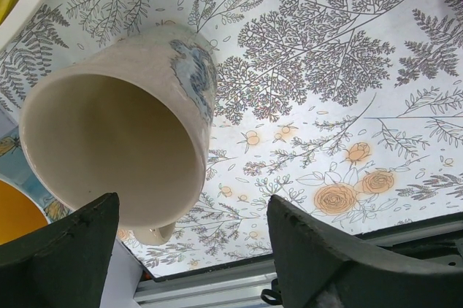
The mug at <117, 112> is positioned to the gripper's left.
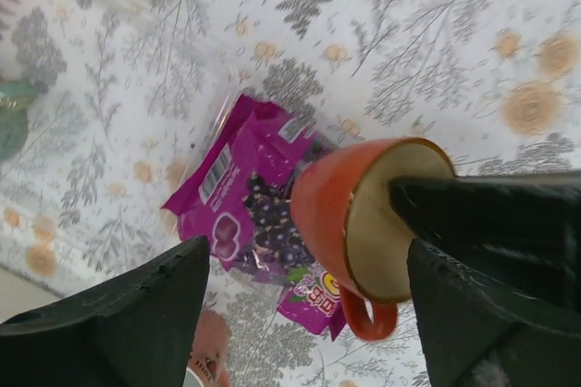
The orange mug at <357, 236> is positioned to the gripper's right.
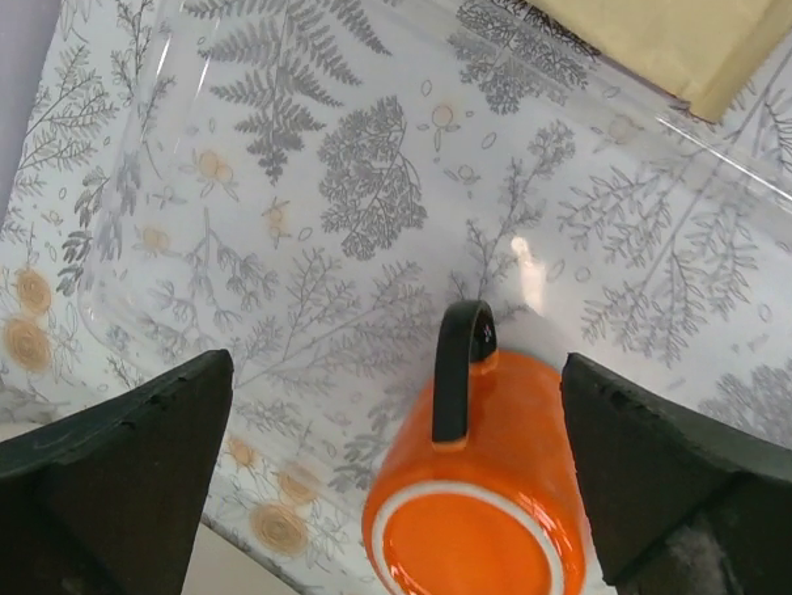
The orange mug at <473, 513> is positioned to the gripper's right.
